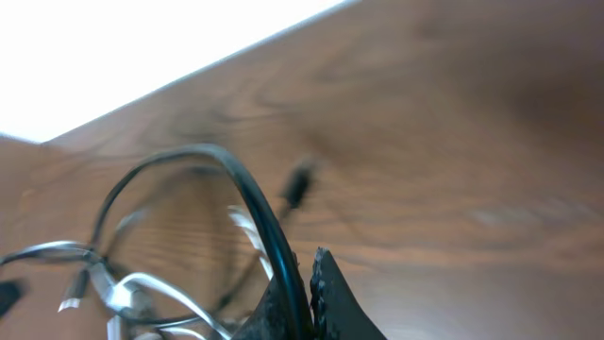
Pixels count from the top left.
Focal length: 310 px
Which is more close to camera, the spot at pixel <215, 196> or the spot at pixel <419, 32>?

It's the spot at pixel <419, 32>.

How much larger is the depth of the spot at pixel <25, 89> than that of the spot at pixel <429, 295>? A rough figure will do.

Depth difference is 14 inches.

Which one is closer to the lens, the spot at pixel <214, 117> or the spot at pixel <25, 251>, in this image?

The spot at pixel <214, 117> is the nearer one.

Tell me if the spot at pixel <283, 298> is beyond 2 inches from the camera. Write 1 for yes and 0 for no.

1

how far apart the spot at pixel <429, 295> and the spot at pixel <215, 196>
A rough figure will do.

Close to 12 inches.

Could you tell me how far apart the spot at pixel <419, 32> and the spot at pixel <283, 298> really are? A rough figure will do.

It's about 15 inches.

